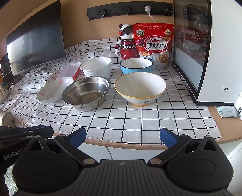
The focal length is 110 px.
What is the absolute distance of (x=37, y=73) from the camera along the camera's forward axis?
68.9cm

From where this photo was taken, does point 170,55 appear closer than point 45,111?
No

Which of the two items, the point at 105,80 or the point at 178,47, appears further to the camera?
the point at 178,47

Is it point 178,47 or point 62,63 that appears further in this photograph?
point 62,63

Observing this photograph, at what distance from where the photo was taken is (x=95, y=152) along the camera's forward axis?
0.277m

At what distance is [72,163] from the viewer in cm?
5.1

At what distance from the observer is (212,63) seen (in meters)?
0.217

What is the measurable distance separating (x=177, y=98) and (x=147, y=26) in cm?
37.0

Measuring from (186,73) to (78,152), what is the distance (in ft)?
1.582

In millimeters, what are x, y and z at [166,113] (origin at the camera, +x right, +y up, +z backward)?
(130, -35, -311)

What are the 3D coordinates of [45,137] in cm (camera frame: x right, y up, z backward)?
(-10.8, -4.9, -12.4)

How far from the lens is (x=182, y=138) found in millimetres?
82

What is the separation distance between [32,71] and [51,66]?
20.3cm

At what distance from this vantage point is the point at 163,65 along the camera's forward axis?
0.541 m

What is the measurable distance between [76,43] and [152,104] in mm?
643

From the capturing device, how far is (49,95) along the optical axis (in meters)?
0.442

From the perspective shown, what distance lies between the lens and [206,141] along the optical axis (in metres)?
0.067

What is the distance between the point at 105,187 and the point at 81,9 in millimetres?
805

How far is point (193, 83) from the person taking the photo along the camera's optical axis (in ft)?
1.111

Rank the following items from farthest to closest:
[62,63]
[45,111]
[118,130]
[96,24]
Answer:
[62,63] > [96,24] > [45,111] > [118,130]

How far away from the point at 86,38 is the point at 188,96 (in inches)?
26.11

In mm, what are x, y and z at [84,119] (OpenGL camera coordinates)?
(-115, -54, -321)

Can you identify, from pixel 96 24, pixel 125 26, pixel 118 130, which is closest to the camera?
pixel 118 130
